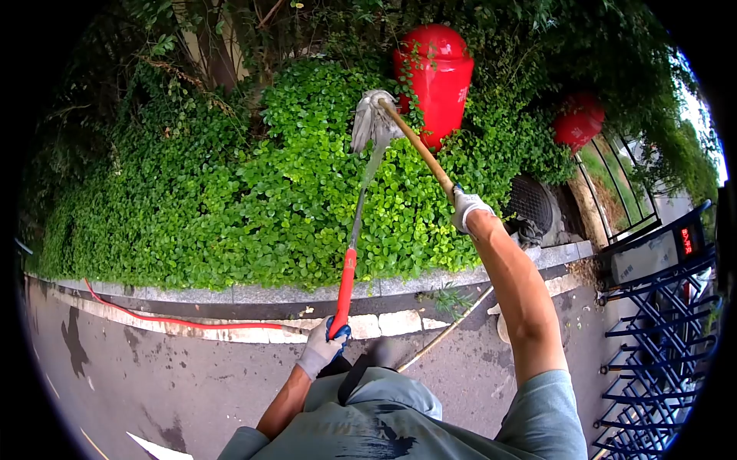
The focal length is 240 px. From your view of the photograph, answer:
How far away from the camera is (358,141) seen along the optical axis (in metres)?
1.145

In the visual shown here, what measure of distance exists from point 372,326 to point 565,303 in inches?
58.30

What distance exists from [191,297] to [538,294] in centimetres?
168.1

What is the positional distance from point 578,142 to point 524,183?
0.661 m

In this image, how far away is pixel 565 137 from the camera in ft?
4.259

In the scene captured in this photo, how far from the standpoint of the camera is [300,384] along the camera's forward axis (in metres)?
0.388

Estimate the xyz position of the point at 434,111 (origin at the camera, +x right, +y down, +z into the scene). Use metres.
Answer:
(0.338, -0.714, 1.146)

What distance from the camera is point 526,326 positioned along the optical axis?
0.275 meters

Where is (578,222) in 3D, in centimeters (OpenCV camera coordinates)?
(191.8, -16.0, 157.9)

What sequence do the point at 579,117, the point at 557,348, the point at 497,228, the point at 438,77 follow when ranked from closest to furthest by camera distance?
the point at 557,348, the point at 497,228, the point at 438,77, the point at 579,117

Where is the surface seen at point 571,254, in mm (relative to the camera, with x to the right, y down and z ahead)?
(1592, 121, 1393)

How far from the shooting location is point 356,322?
1.294 metres

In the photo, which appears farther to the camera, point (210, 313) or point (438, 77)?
point (210, 313)

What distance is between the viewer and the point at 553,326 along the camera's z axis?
0.240 meters

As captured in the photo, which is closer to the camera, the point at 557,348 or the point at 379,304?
the point at 557,348

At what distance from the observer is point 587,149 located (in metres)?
1.925

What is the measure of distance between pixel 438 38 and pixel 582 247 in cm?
189.3

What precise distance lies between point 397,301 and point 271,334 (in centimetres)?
78.2

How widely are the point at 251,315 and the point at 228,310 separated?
0.166 meters

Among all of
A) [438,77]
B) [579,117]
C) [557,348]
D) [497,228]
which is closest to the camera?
[557,348]

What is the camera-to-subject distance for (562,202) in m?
1.698

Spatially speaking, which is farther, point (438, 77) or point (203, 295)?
point (203, 295)

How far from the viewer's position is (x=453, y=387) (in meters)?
1.155
